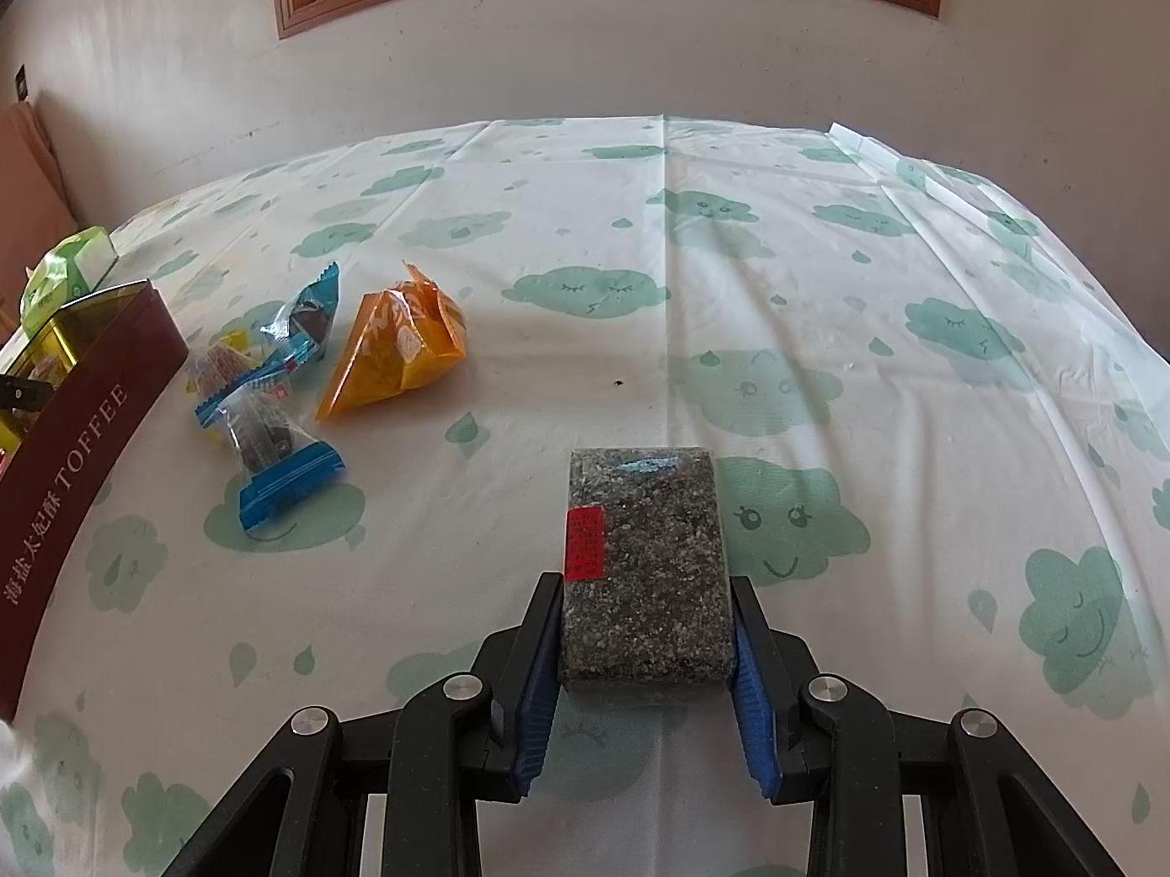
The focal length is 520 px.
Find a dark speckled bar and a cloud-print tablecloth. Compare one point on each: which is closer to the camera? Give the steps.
Dark speckled bar: at (648, 559), depth ≈ 10.9 cm
Cloud-print tablecloth: at (808, 289), depth ≈ 22.7 cm
Compare the depths: 10.9 < 22.7
Closer to the camera: dark speckled bar
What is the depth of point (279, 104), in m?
0.878
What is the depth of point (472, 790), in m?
0.063
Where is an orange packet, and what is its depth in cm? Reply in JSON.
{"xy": [399, 348], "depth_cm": 16.3}
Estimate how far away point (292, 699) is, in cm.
10.5
